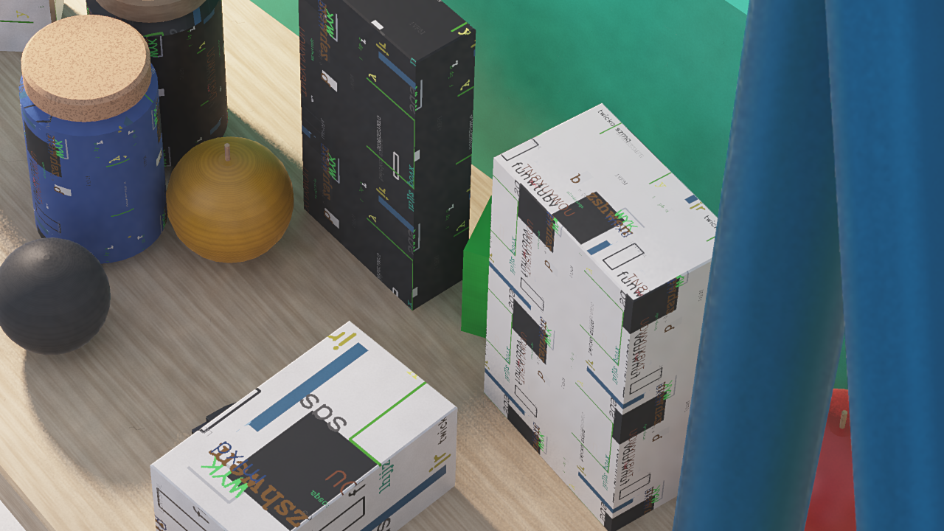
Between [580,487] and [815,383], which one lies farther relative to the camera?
[580,487]

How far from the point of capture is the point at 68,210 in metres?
1.48

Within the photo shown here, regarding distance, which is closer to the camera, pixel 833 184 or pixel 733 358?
pixel 833 184

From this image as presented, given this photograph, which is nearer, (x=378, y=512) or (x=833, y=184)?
(x=833, y=184)

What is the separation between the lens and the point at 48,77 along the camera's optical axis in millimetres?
1437

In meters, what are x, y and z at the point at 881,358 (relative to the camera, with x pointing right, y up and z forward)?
(0.103, -0.023, 0.761)

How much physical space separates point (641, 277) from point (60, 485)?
12.25 inches

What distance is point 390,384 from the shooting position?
54.82 inches

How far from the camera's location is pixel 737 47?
1347 millimetres

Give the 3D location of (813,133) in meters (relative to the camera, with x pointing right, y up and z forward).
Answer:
(0.099, 0.038, 0.878)

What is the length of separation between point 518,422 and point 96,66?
26.3 cm

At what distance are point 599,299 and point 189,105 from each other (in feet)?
1.00

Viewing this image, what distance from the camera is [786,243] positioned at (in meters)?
0.92

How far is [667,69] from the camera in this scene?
139.5 centimetres

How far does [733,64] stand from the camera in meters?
1.36

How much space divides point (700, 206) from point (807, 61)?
471mm

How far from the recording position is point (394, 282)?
1500 millimetres
